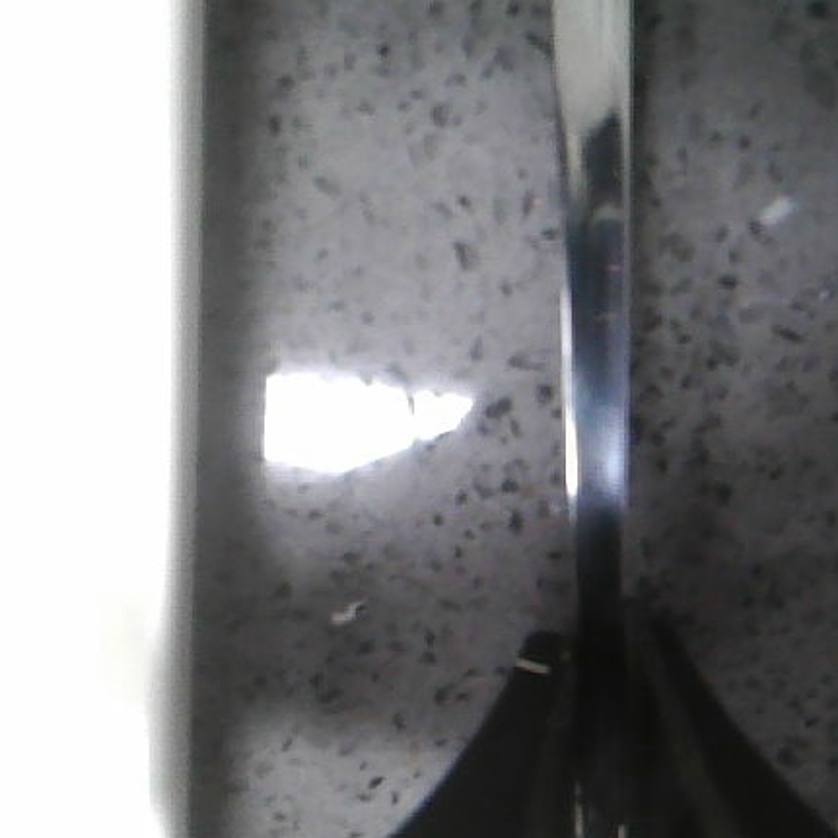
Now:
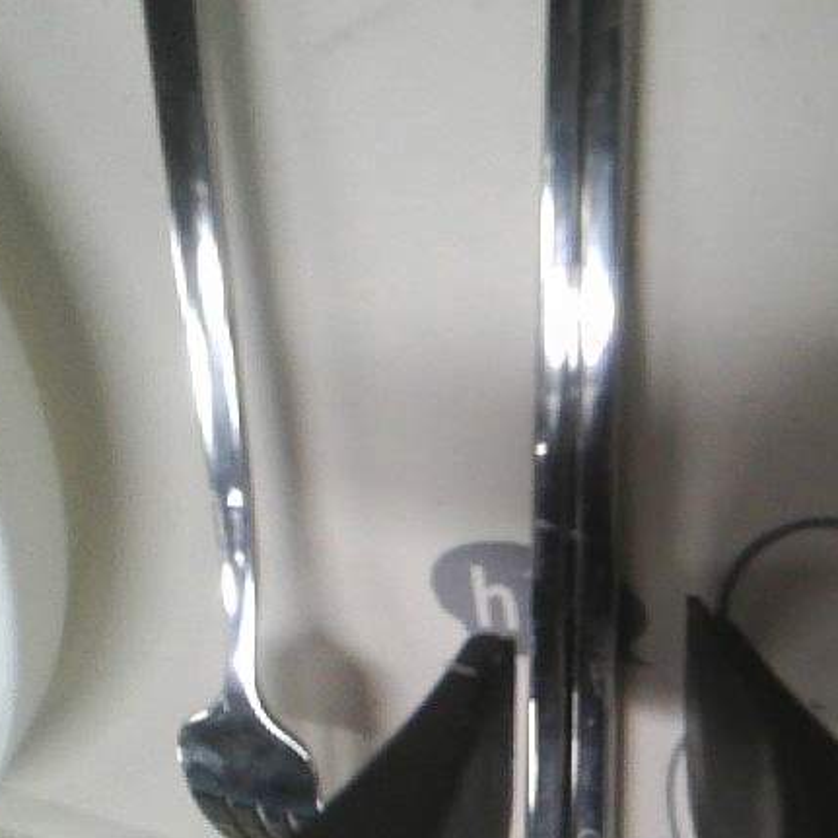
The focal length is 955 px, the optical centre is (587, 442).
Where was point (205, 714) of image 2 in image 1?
out of view
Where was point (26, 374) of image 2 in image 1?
out of view
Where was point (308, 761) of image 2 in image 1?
out of view
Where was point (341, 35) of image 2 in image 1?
out of view
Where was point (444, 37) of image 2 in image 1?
out of view
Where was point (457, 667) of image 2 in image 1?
on the gripper
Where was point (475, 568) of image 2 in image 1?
out of view
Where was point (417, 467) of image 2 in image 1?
out of view
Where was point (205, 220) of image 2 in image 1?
out of view
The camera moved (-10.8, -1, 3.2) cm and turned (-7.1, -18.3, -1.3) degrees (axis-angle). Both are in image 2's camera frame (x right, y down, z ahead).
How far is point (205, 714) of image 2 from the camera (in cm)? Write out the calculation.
Same point in image 1: out of view, so can't triangulate
Estimated depth ≈ 14.2 cm
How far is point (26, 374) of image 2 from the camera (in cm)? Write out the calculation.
Same point in image 1: out of view, so can't triangulate
Estimated depth ≈ 14.1 cm
